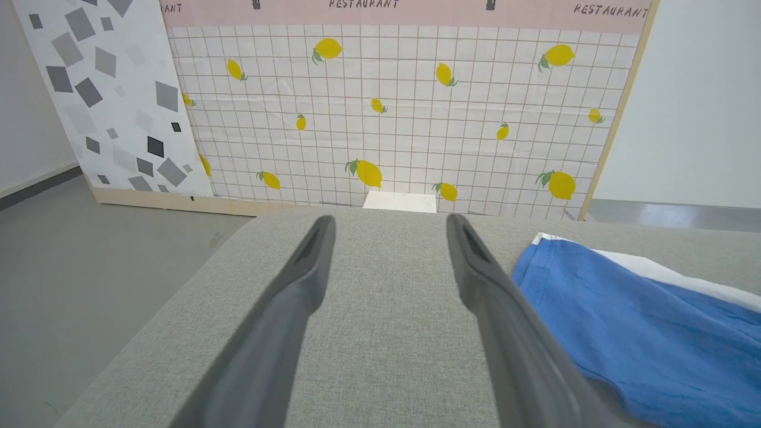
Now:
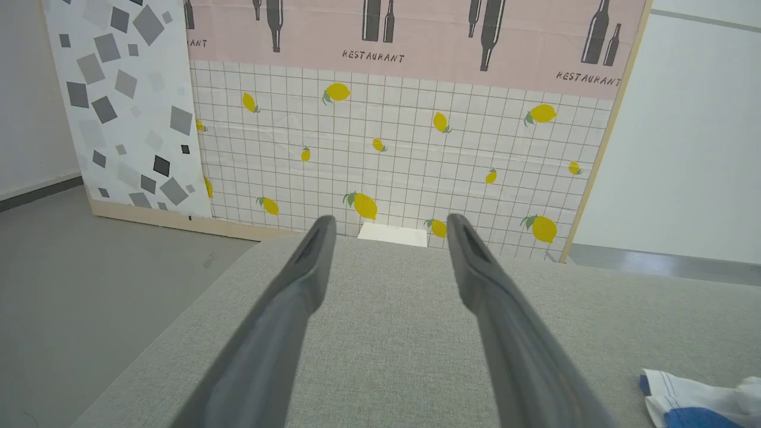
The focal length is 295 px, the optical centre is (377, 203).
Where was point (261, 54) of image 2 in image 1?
[240, 13]
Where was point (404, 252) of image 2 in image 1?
[408, 220]
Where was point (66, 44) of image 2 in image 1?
[38, 25]
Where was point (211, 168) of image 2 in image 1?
[206, 145]
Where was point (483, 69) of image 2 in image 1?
[489, 7]
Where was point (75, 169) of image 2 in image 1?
[73, 158]
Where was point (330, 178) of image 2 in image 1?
[329, 146]
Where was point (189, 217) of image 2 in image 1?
[191, 198]
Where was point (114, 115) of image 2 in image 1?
[99, 97]
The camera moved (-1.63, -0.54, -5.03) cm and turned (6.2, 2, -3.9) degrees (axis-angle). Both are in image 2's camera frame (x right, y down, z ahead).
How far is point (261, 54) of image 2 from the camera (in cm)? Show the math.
In image 1: (240, 13)
Lens distortion: small
With the camera's turn undone = (240, 13) rotated by (-6.2, -2, 3.9) degrees = (248, 44)
Parallax in x = 248 - 261 = -13 px
Pixels from centre = 248 - 377 = -129 px
Depth = (focal length * move right - pixels from centre * move ahead) / parallax = (295 * (-1.63) - (-129) * (-5.03)) / (-13) = (-480.85 - 648.87) / (-13) = -1129.72 / (-13) = 86.9 cm
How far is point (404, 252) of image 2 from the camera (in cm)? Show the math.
In image 1: (408, 220)
Lens distortion: small
With the camera's turn undone = (408, 220) rotated by (-6.2, -2, 3.9) degrees = (396, 254)
Parallax in x = 396 - 404 = -8 px, too small to triangulate
Estimated depth ~ 45.9 cm
